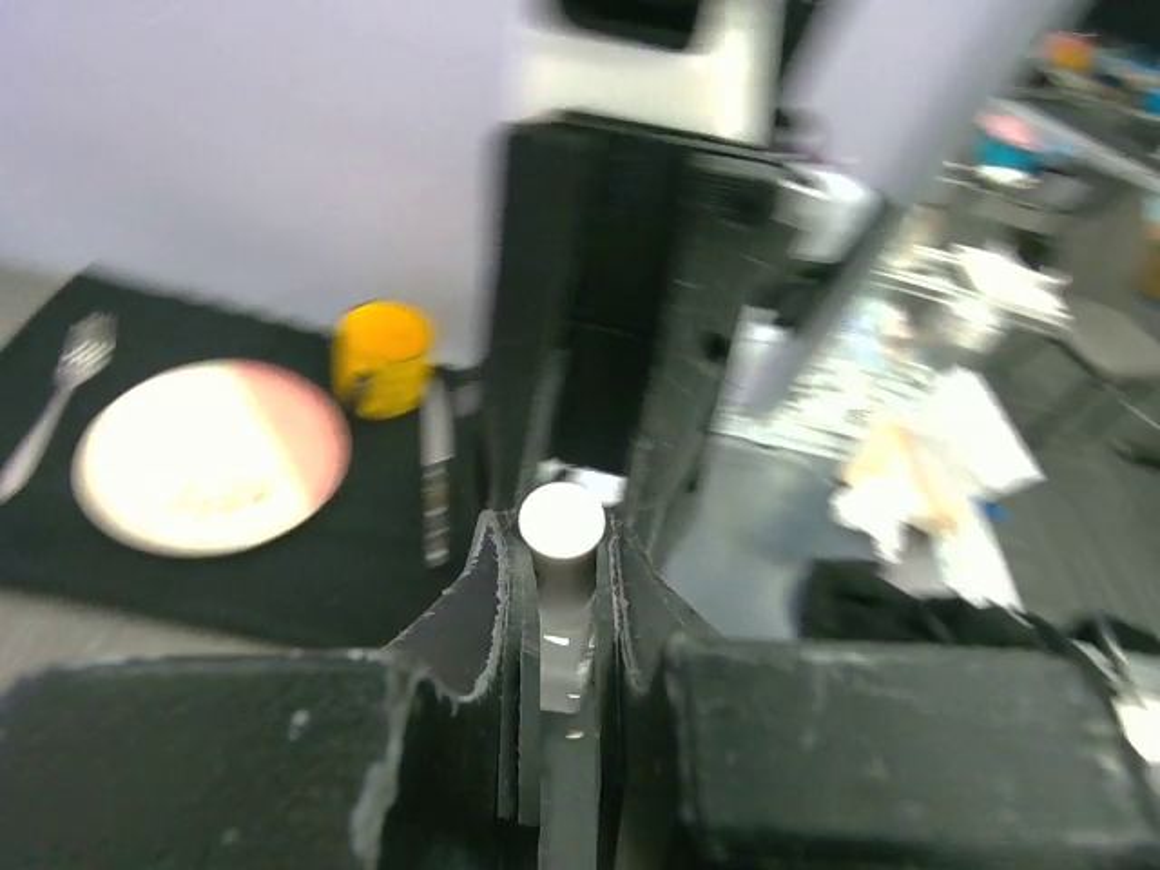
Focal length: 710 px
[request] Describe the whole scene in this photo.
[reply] A place setting is laid out on a dark mat to the left, next to a pale wall or panel. Dark gripper parts fill the bottom and middle of the view, with a white rounded tip showing between them. On the right is a blurry, cluttered area with papers and other items.
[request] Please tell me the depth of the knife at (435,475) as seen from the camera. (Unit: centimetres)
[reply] 68.3 cm
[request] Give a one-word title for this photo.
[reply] Tableware
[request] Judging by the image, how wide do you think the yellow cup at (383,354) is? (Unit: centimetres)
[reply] 9.5 cm
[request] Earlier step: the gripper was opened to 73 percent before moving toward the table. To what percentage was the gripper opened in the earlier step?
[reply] The gripper was opened to 73 percent.
